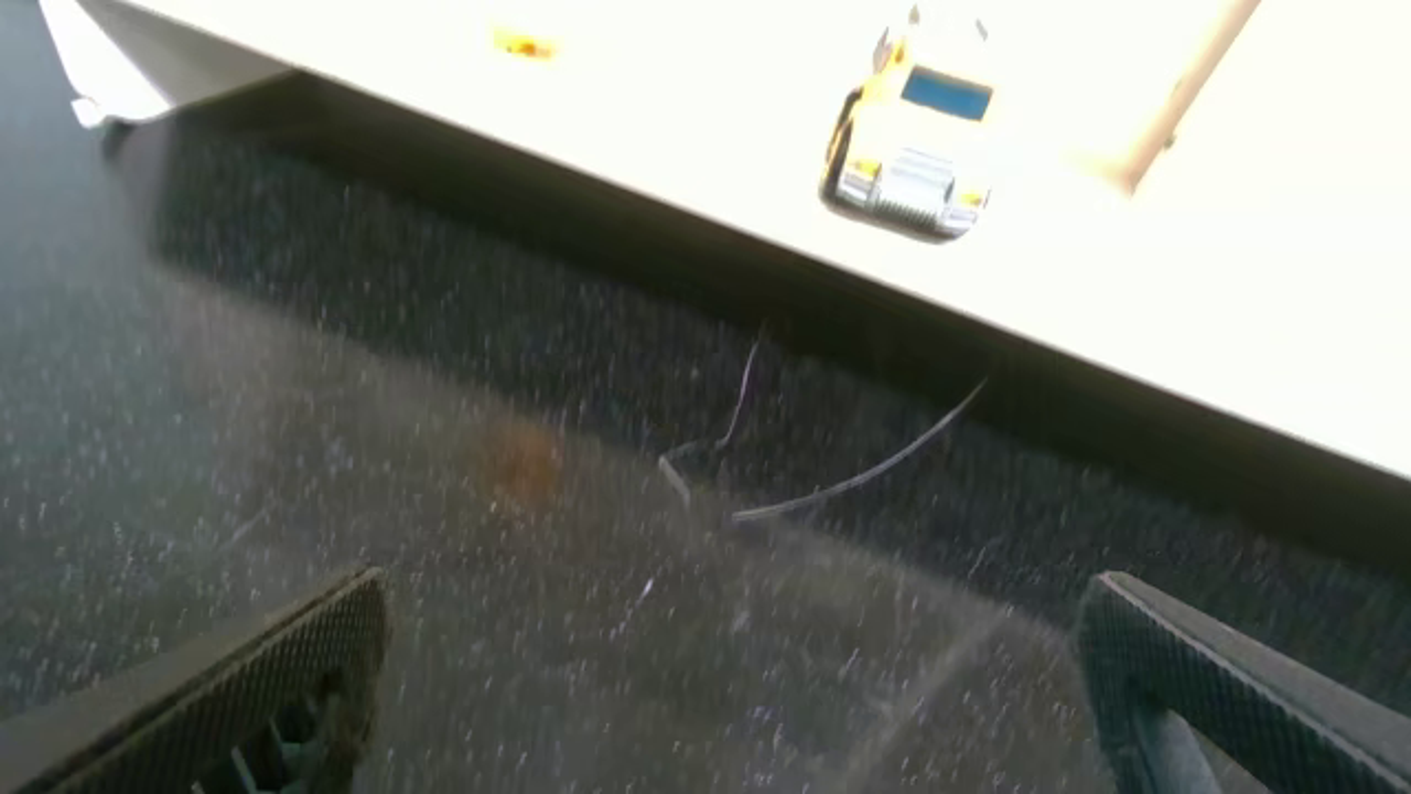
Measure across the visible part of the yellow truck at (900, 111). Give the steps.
Actual size ≈ 5.7 cm
Edge pixels: (847, 98), (991, 134)
Apparent size = √((991 - 847)² + (134 - 98)²) = 148 px
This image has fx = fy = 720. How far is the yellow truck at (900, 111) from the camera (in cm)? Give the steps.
Depth = focal length × actual size / apparent size = 720 × 5.7 / 148 = 27.7 cm
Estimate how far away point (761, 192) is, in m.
0.300
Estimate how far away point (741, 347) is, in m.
0.372
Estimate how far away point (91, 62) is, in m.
0.361
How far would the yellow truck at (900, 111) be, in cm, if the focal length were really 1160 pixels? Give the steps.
Depth = focal length × actual size / apparent size = 1160 × 5.7 / 148 = 44.7 cm
